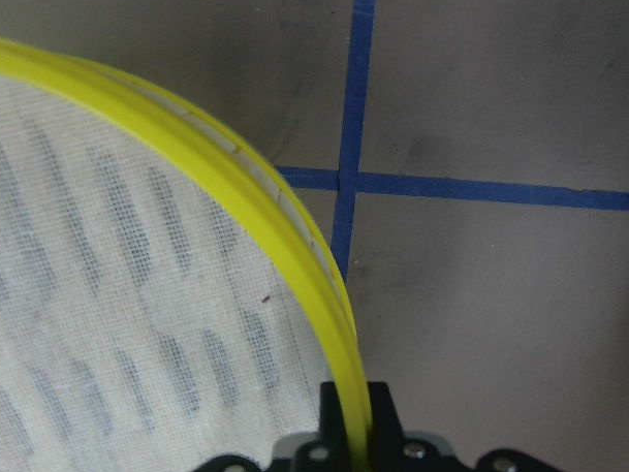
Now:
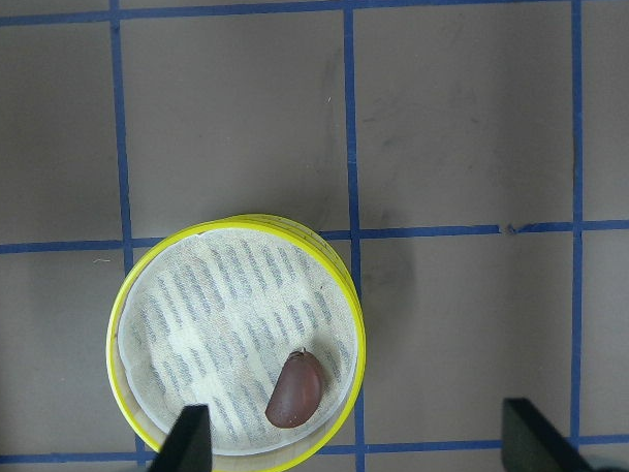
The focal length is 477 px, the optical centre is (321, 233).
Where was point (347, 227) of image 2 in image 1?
[333, 164]
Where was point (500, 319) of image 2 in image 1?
[592, 368]
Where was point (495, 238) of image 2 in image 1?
[623, 218]
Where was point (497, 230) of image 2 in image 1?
[628, 205]
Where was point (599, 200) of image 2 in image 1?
out of view
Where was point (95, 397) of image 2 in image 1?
out of view
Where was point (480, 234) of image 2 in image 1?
[596, 210]
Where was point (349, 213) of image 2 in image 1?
[342, 133]
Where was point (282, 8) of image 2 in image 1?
out of view
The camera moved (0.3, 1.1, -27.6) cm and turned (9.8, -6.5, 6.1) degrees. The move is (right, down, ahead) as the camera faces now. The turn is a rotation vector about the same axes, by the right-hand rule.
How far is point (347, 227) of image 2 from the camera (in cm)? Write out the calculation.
In image 1: (333, 164)
Lens distortion: small
Corrected for the turn = (333, 164) rotated by (-9.8, 6.5, -6.1) degrees = (384, 242)
Parallax in x = 384 - 347 = 37 px
Pixels from centre = 384 - 321 = 63 px
Depth = (focal length · move right - pixels from centre · move ahead) / parallax = (477 · 0.3 - 63 · (-27.6)) / 37 = (143.1 - (-1738.8)) / 37 = 1881.9 / 37 = 50.9 cm
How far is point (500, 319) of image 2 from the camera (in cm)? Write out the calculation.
In image 1: (592, 368)
Lens distortion: small
Corrected for the turn = (592, 368) rotated by (-9.8, 6.5, -6.1) degrees = (710, 439)
Parallax in x = 710 - 500 = 210 px
Pixels from centre = 710 - 321 = 389 px
Depth = (focal length · move right - pixels from centre · move ahead) / parallax = (477 · 0.3 - 389 · (-27.6)) / 210 = (143.1 - (-10736.4)) / 210 = 10879.5 / 210 = 51.8 cm
